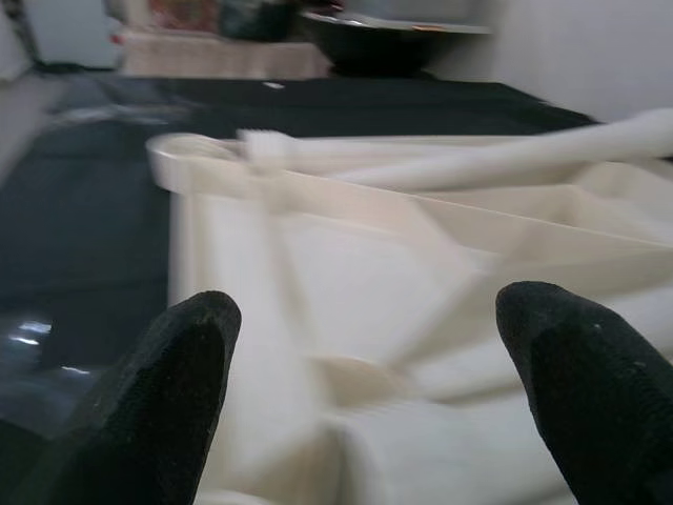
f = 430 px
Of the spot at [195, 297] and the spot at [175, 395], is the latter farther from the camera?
No
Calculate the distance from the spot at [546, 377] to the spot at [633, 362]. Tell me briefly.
Roughly 1.8 centimeters.
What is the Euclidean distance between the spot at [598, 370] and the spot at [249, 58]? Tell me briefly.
112.4 centimeters or so.
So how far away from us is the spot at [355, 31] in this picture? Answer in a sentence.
I'd say 87.2 centimeters.
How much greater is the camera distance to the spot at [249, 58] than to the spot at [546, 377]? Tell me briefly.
96.3 centimeters, approximately.
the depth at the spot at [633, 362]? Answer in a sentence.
The camera is 6.7 centimeters from the spot at [633, 362].
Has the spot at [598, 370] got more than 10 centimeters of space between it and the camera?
No
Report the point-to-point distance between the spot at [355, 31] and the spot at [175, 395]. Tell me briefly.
Best guess: 93.2 centimeters.
